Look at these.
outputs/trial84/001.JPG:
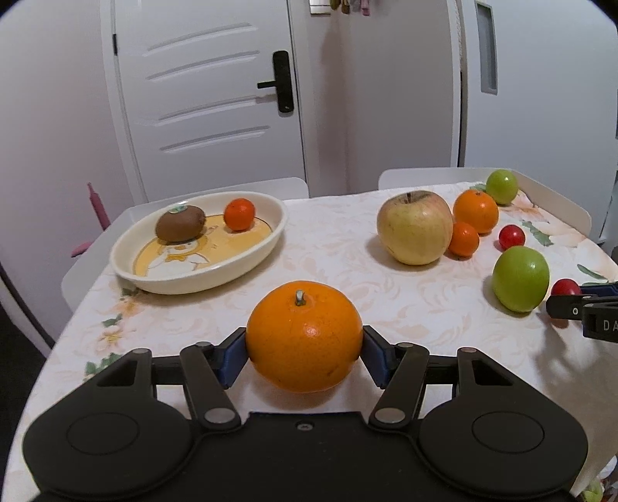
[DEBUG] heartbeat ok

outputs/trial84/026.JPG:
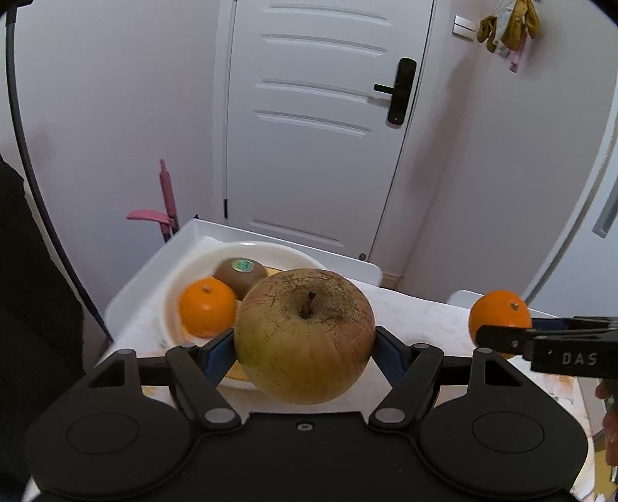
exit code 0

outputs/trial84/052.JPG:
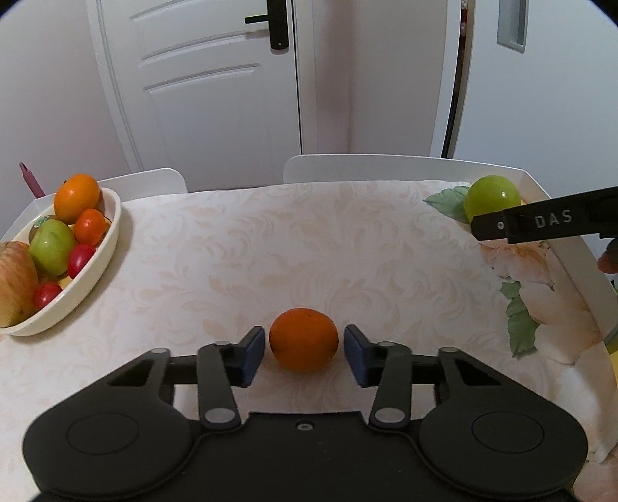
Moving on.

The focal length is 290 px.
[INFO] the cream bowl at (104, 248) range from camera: 190 millimetres
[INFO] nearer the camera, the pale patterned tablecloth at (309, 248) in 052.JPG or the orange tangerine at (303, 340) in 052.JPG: the orange tangerine
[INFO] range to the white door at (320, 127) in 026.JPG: 1054 millimetres
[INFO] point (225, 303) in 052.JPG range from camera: 188 millimetres
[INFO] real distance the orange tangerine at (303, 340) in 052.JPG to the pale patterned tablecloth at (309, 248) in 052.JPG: 103 millimetres
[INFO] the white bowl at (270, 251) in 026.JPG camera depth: 363 millimetres
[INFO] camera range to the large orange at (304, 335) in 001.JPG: 118 millimetres
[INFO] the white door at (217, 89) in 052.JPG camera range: 905 millimetres
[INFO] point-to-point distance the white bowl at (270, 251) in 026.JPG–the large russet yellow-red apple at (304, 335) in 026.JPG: 258 millimetres
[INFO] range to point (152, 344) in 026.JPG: 261 millimetres
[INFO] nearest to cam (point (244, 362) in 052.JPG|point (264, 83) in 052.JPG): point (244, 362) in 052.JPG
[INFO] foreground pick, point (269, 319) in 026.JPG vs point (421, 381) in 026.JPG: point (421, 381) in 026.JPG
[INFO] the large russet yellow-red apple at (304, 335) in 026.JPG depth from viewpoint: 113 millimetres
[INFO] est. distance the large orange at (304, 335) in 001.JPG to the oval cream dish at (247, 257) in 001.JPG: 127 millimetres
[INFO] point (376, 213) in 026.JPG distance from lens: 1231 millimetres
